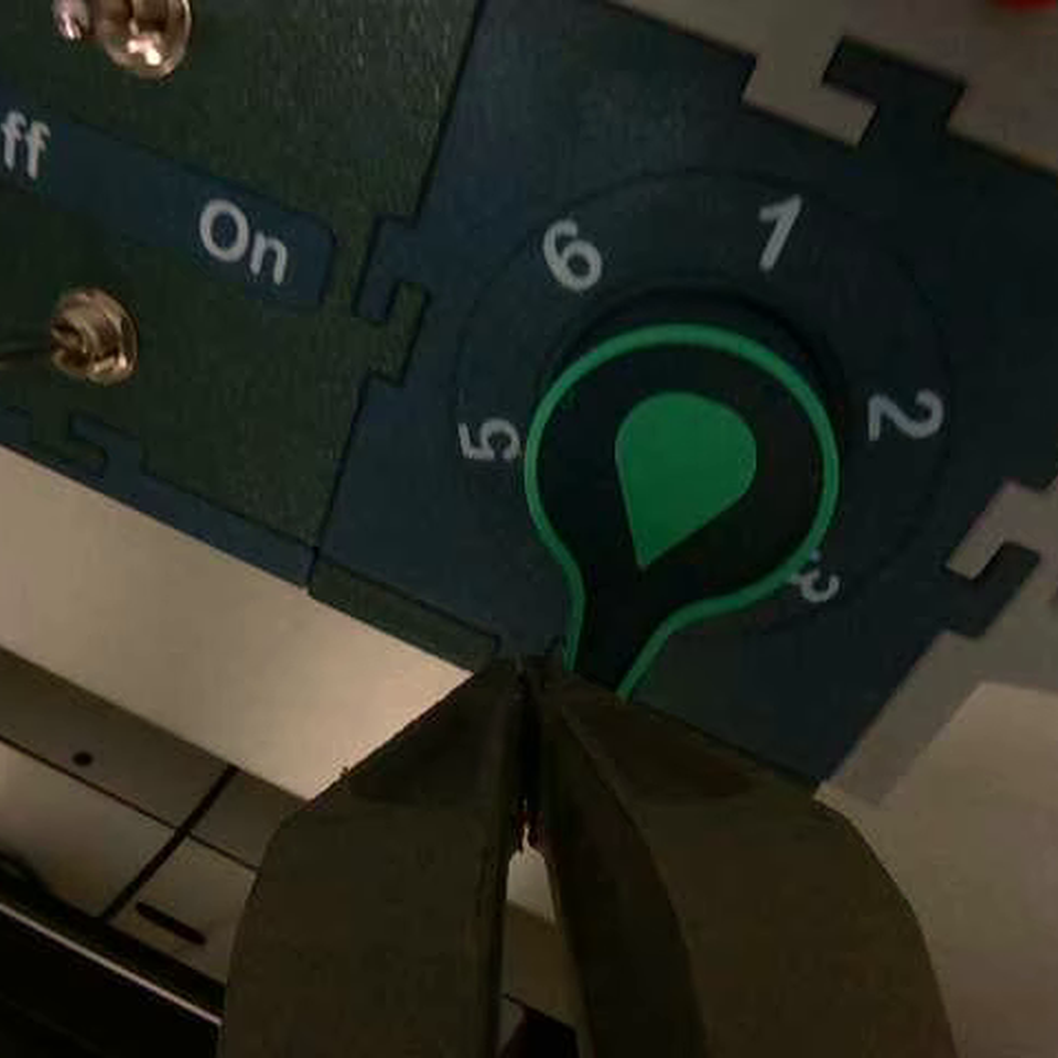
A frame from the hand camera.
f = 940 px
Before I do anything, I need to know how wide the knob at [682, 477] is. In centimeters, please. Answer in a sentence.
Width-wise, the knob at [682, 477] comes in at 4.0 centimeters.
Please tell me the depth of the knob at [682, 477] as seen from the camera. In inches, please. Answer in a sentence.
Along the camera's viewing axis, the knob at [682, 477] is 4.9 inches out.
